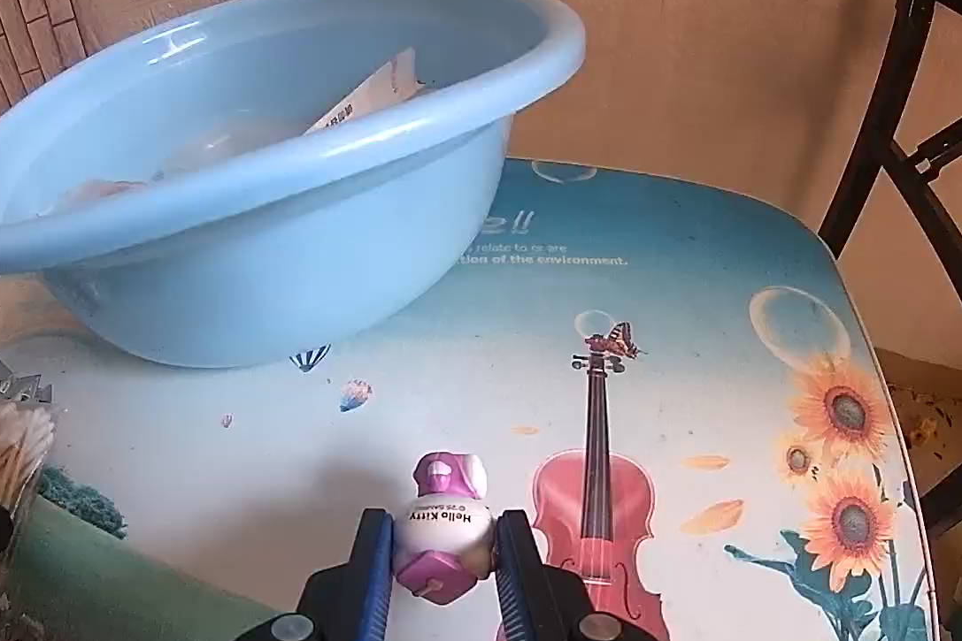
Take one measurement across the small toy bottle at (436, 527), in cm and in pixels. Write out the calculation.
Physical size ≈ 2.0 cm
Opposite edges: (394, 527), (492, 529)
Apparent size = sqrt((492 - 394)^2 + (529 - 527)^2) = 98 px
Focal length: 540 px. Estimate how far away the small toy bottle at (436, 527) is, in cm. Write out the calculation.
Distance from the camera = focal length * physical size / apparent size = 540 * 2.0 / 98 = 11.0 cm
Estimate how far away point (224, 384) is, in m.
0.183
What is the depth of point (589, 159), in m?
0.658
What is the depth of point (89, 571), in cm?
13.9
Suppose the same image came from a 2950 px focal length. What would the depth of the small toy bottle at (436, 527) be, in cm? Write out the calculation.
Distance from the camera = focal length * physical size / apparent size = 2950 * 2.0 / 98 = 60.2 cm
